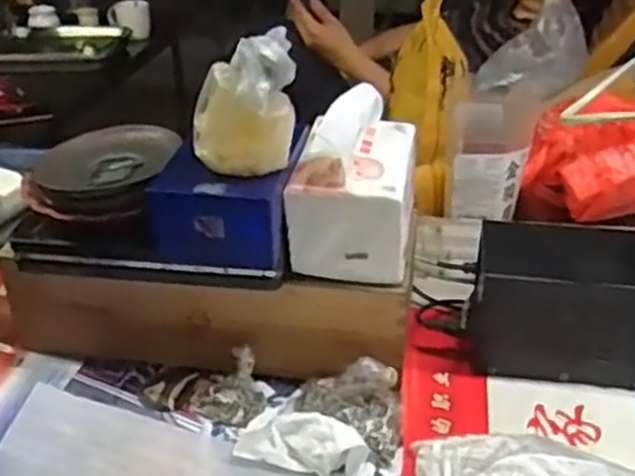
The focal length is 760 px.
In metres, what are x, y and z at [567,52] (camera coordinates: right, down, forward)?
(0.359, -0.266, 1.093)

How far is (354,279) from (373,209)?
6.5 centimetres

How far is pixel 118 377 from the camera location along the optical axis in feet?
2.144

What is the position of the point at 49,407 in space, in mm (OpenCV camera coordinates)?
(-200, 127, 570)

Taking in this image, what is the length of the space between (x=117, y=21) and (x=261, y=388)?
1.668 meters

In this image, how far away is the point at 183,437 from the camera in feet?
1.899

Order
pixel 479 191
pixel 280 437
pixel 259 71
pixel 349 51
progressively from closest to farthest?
pixel 259 71, pixel 280 437, pixel 479 191, pixel 349 51

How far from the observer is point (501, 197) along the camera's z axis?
0.885 meters

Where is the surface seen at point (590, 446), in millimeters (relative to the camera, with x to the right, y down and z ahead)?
(210, 161, 582)

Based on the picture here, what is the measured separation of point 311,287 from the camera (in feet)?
1.970

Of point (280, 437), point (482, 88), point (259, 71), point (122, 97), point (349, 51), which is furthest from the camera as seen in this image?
point (122, 97)

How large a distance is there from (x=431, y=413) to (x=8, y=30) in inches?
67.96

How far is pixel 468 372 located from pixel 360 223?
0.602 ft

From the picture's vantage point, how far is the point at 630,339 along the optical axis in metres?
0.620

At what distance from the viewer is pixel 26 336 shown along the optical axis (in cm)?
68.5

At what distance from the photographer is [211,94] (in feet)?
1.773

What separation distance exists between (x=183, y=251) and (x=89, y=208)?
0.289 feet

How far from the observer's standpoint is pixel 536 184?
3.016 ft

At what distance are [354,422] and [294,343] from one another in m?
0.086

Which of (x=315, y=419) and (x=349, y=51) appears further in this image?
(x=349, y=51)

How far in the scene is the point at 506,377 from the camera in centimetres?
64.6

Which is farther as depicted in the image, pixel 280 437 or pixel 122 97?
pixel 122 97
